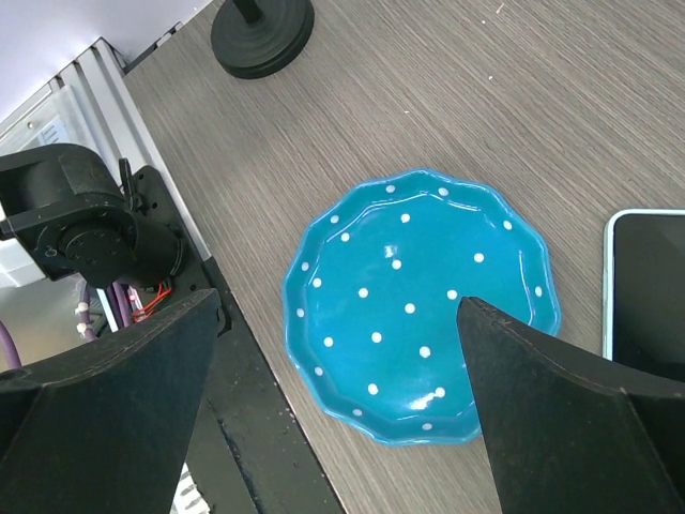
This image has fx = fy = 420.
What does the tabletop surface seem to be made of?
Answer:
It seems to be made of wood or a wood-grain laminate.
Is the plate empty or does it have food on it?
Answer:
Empty
Is the spot @ (647, 295) within a radius of 0.31 metres around the gripper fingertips?
Answer:
Yep
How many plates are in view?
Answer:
One
In this wrist-cam shot, is the blue dotted plate @ (419, 301) on the left or the right side of the fingers?
Answer:
Right
